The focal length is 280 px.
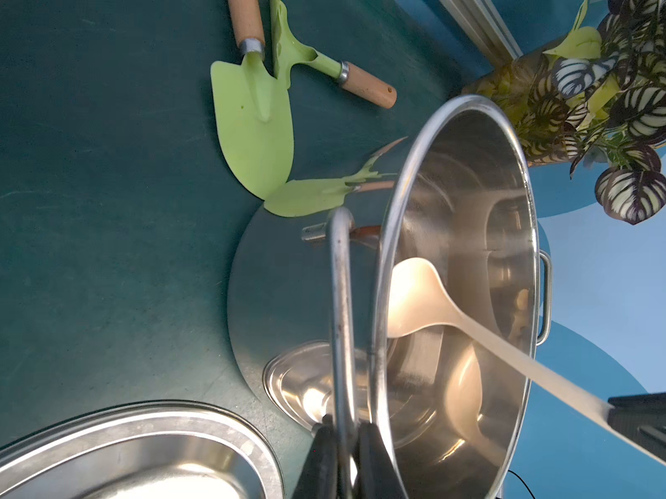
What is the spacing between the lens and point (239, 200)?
24.5 centimetres

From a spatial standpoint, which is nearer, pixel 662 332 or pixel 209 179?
pixel 209 179

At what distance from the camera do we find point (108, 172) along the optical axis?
0.192 m

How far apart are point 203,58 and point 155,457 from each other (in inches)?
10.91

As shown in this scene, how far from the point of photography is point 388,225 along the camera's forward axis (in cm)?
10.0

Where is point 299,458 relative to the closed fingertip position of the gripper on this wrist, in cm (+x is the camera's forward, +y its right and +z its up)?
(18.9, -4.1, -14.6)

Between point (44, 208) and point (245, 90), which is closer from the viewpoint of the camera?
point (44, 208)

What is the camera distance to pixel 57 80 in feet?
0.583

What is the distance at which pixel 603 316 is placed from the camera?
51.8 centimetres

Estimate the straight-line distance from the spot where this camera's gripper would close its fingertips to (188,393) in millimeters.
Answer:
179

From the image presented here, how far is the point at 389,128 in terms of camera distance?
371mm

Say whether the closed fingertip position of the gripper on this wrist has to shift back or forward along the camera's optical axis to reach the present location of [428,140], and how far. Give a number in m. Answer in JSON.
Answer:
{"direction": "forward", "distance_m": 0.023}

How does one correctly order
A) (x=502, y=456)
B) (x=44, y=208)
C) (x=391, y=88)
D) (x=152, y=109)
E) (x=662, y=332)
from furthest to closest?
(x=662, y=332) > (x=391, y=88) > (x=502, y=456) > (x=152, y=109) > (x=44, y=208)

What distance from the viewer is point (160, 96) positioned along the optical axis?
0.689 ft

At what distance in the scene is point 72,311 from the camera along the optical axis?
0.180 metres

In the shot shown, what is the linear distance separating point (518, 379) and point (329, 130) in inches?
11.96

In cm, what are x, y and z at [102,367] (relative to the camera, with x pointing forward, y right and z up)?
(18.8, -14.8, -7.2)

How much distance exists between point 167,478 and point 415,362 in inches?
9.10

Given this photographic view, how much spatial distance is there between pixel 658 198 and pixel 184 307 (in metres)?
0.483

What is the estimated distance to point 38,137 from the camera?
173 millimetres

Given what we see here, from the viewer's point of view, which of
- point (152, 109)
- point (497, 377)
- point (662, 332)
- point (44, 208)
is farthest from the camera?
point (662, 332)

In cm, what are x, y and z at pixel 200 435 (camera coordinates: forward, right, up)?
(21.7, -10.1, -13.4)

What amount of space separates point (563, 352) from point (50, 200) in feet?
2.636

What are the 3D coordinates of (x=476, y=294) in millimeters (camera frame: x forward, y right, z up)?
(292, 157, -46)

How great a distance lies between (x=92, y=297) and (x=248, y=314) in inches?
3.71

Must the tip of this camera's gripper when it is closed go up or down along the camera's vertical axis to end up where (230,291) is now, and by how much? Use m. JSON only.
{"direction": "up", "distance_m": 0.022}

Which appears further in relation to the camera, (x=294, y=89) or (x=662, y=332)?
(x=662, y=332)
